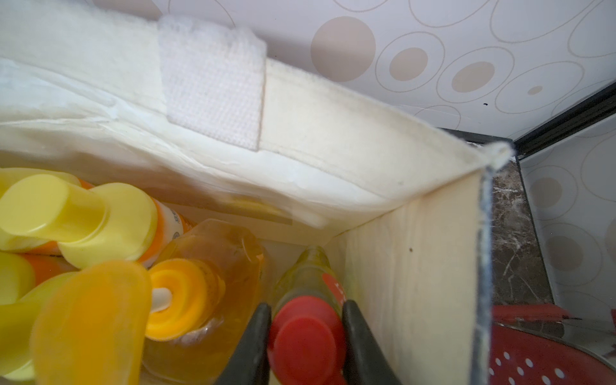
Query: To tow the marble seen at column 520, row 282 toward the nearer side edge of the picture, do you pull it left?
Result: No
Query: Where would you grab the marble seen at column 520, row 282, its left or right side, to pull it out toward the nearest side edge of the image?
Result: Right
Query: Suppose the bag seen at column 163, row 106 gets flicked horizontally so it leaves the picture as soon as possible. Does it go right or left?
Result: Left
